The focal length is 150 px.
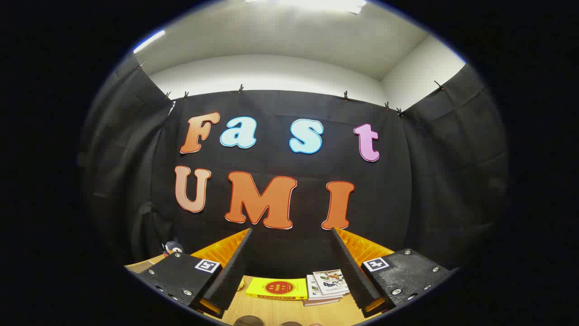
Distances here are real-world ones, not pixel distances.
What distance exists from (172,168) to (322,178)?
104.1cm

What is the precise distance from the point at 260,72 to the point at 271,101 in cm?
53.7

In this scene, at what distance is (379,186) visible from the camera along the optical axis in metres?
0.754

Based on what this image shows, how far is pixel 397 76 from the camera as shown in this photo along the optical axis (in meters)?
1.095

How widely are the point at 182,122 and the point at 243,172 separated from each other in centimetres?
79.0

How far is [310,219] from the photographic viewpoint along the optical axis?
0.725 meters

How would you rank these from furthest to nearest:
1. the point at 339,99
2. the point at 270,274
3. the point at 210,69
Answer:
the point at 210,69, the point at 339,99, the point at 270,274

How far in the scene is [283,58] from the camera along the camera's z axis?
3.732 feet

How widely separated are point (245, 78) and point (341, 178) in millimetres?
1224

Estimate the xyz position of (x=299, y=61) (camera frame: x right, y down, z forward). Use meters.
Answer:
(0.049, -1.241, 1.127)

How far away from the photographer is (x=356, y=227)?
70.8 centimetres

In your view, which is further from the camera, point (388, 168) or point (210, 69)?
point (210, 69)

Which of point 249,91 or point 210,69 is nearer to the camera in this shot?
point 249,91

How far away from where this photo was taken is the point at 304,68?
110.6 centimetres

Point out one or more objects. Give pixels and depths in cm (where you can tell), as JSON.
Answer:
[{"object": "light wooden tabletop", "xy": [290, 313]}, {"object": "red round emblem", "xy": [277, 288]}, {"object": "black cloth booth wall", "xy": [407, 203], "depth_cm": 72.3}]

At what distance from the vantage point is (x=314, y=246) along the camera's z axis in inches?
27.10

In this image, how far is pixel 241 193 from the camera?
0.761 m

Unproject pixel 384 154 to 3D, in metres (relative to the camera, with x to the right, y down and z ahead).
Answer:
(0.560, -0.103, 0.797)
